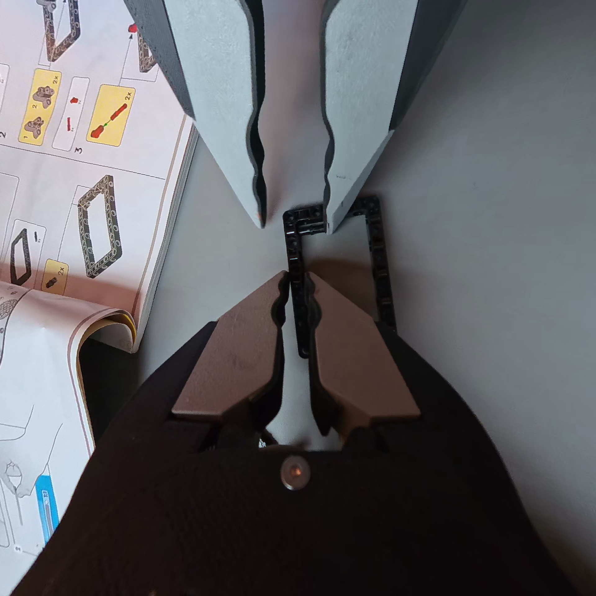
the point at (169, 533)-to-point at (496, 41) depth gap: 3.8 inches
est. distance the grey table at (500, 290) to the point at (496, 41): 5.4 inches
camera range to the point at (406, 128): 5.7 inches
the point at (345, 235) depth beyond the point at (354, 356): 2.7 inches
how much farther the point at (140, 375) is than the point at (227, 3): 3.9 inches
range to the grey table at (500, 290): 5.3 inches
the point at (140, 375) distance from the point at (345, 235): 6.5 inches
